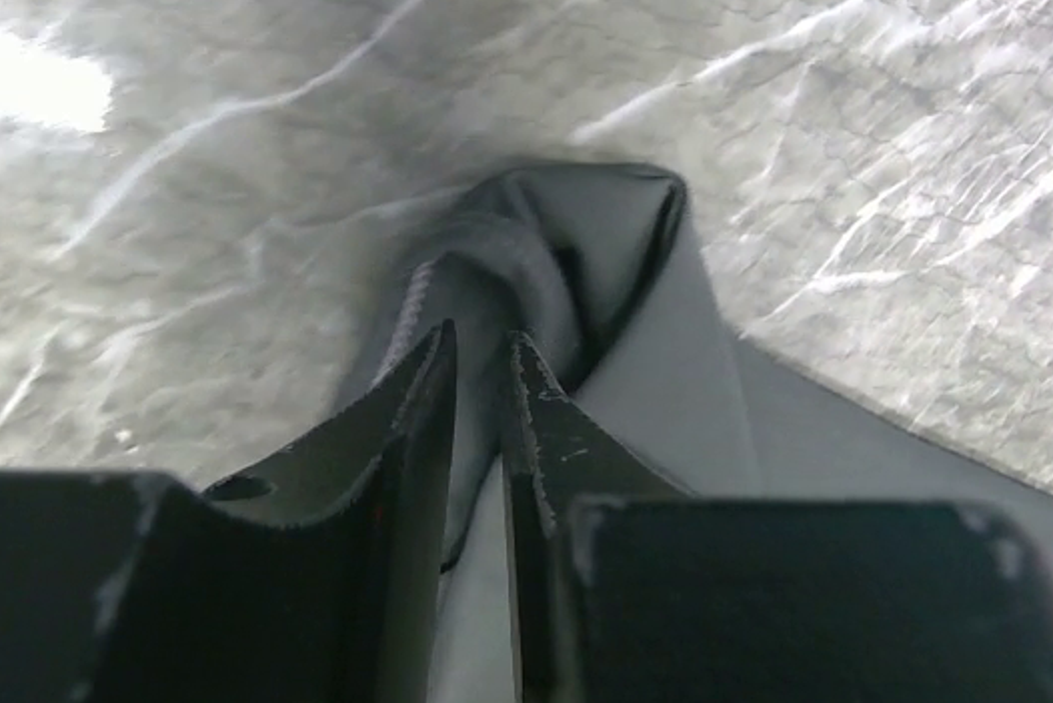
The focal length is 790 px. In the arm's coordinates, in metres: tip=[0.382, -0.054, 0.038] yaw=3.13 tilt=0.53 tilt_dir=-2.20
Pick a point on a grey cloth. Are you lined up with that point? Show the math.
Grey cloth: pixel (579, 255)
Where the gripper would land: (453, 305)
Offset right in the picture ≈ 0.029 m
Offset up in the picture ≈ 0.005 m
Picture right, in the arm's axes = (cos(yaw), sin(yaw)) = (cos(3.13), sin(3.13)) = (-1.000, 0.012)
Picture up, in the arm's axes = (-sin(yaw), cos(yaw)) = (-0.012, -1.000)
Move = offset right × picture right + offset up × picture up = 0.029 × (-1.000, 0.012) + 0.005 × (-0.012, -1.000) = (-0.029, -0.005) m
Target = tip + move = (0.382, -0.054) + (-0.029, -0.005) = (0.353, -0.059) m
Length of the move = √((-0.029)² + (-0.005)²) = 0.029 m
Lined up (within 0.02 m)? 0.029 ≥ 0.02, so no
